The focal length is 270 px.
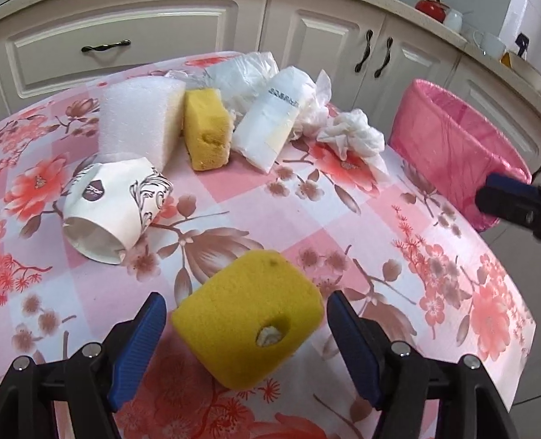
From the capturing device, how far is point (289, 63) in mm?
588

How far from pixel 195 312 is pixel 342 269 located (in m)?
0.107

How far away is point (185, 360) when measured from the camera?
124mm

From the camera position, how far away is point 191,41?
499 mm

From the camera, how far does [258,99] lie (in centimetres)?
21.4

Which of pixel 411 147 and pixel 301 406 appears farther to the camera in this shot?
pixel 411 147

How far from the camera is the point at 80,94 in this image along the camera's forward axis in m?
0.271

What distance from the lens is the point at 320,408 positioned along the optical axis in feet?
0.396

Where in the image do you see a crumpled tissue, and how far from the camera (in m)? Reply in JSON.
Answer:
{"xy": [353, 134], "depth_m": 0.237}

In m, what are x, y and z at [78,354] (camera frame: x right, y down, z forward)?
(-0.062, 0.044, 0.062)

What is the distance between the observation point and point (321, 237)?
7.61 inches

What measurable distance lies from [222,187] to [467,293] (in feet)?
0.776

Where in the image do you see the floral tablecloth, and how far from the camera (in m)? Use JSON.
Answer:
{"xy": [445, 290], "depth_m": 0.187}

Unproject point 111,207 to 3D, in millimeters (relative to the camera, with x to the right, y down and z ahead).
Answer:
(-80, -7, 119)

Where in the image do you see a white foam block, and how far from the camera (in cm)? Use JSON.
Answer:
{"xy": [138, 125], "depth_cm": 15.8}

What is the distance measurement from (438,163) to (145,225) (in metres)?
0.320

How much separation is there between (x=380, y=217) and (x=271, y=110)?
0.129 m

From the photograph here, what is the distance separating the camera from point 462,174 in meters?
0.259

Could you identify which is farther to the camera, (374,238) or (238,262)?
(374,238)

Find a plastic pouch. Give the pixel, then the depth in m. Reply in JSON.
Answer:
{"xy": [271, 125], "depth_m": 0.210}

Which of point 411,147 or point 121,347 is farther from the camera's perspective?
point 411,147

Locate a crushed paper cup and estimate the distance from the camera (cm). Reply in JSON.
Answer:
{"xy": [116, 212], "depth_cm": 12.0}
